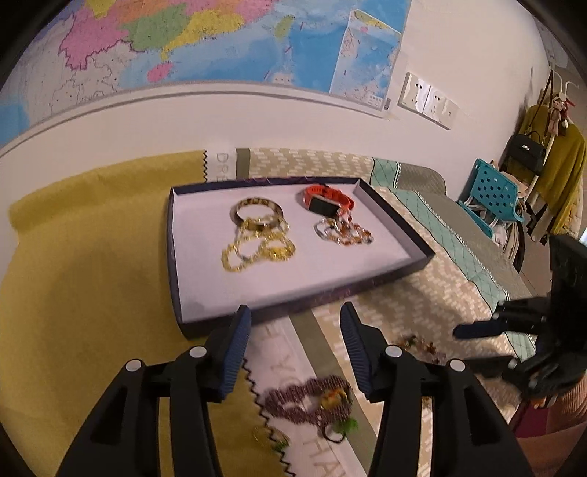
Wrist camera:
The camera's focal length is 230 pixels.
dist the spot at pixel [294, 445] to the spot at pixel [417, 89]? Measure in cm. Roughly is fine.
That's roughly 62 cm.

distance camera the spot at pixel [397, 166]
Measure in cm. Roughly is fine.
48 cm.

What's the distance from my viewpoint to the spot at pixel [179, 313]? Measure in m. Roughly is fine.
It's roughly 0.14 m from the lens.

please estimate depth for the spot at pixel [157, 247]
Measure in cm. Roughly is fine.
About 21 cm.

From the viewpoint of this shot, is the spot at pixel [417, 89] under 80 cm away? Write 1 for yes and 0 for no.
1

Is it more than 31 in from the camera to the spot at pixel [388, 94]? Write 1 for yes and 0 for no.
0

